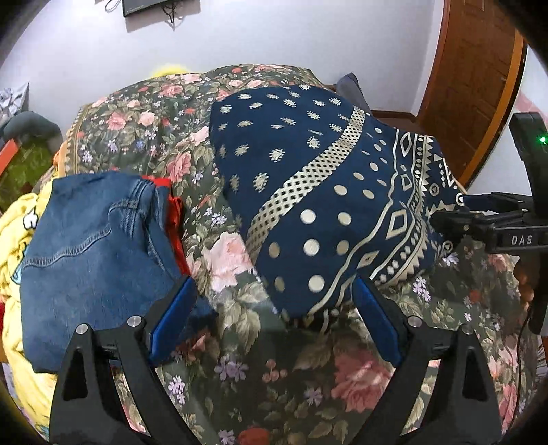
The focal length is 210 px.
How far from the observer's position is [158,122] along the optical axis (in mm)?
355

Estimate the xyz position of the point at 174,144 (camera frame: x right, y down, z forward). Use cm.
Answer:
(-19.8, -14.9, 36.2)

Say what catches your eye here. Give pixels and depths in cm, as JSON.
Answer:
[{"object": "floral bedspread", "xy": [240, 377], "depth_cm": 12.3}]

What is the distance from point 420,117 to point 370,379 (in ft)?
7.477

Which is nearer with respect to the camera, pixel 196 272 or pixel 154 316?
pixel 154 316

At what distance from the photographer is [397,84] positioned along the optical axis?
4.373 ft

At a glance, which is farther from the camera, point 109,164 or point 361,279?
point 109,164

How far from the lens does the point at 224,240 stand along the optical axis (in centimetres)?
19.5

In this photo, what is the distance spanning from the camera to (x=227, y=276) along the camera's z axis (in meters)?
0.171

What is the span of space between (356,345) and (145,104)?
0.560 meters

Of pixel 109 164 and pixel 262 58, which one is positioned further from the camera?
pixel 262 58

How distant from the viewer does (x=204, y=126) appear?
1.184 ft

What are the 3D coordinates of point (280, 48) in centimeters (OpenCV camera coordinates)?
(3.5, -105.1, 96.6)

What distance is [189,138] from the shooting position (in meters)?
0.352

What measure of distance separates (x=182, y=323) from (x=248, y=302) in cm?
8.2

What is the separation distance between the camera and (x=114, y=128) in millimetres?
303

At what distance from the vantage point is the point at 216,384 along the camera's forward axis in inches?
4.73

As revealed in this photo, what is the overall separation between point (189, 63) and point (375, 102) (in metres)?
1.481
